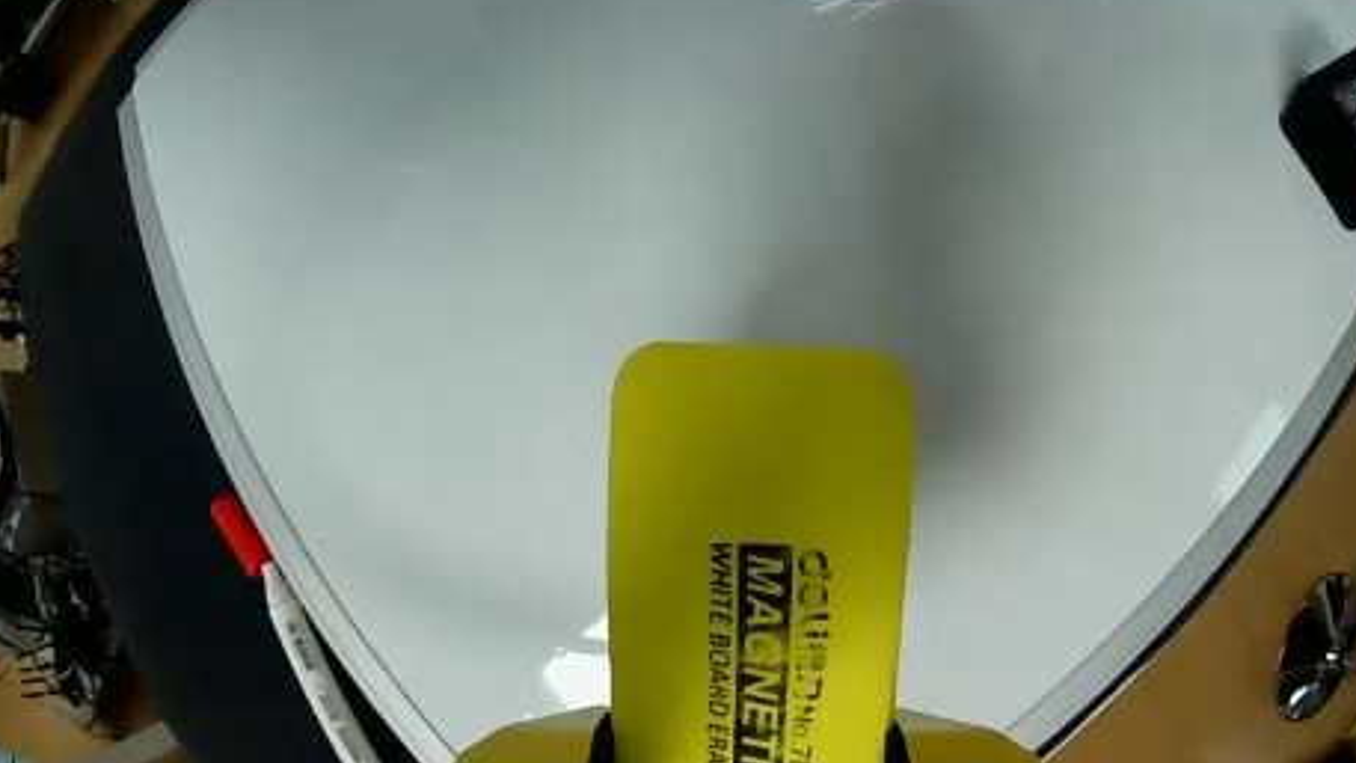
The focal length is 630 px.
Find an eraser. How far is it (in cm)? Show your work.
Pixel: (758, 613)
Edges: (611, 634), (901, 642)
Size in pixels = √((901 − 611)² + (642 − 634)²) = 290 px
Physical size ≈ 4.4 cm
Distance = focal length × physical size / size in pixels = 630 × 4.4 / 290 = 9.6 cm
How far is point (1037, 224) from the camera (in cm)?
19.6
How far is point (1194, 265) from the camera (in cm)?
19.7
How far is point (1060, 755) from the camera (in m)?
0.21
